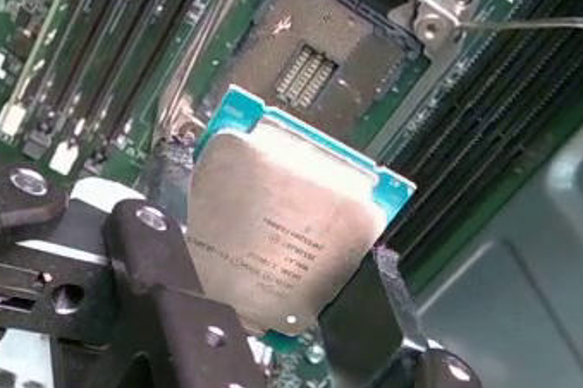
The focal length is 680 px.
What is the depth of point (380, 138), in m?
0.237
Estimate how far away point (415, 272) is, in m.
0.269
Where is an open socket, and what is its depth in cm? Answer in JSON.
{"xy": [320, 60], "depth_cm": 22.3}
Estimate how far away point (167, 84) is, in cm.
22.9
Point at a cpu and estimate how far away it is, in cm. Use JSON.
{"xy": [277, 224], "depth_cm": 14.4}
